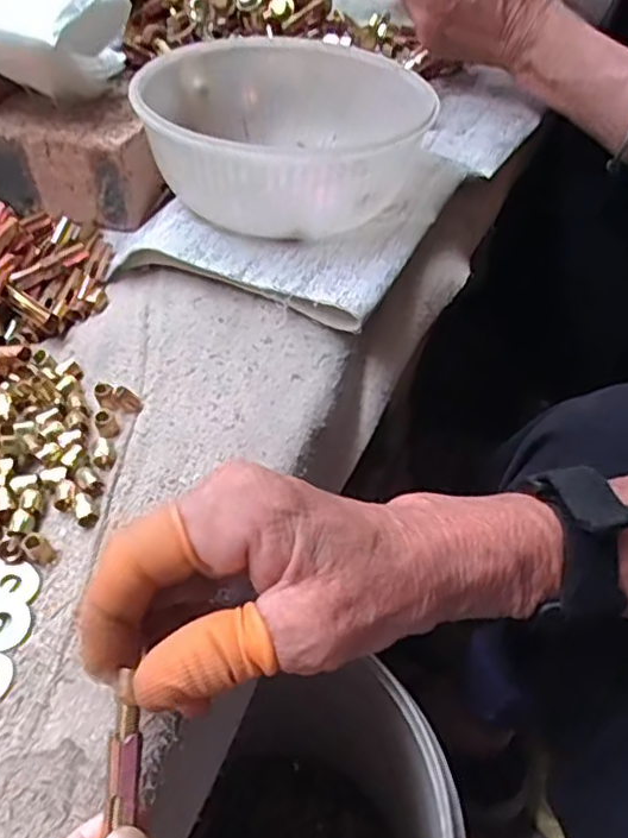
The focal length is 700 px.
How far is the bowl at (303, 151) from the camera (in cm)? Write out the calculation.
Opposite edges: (128, 99), (439, 99)
Real size: about 17.4 cm
Size in the image = 439 - 128 = 311 px
Depth = focal length * real size / size in the image = 700 * 17.4 / 311 = 39.2 cm
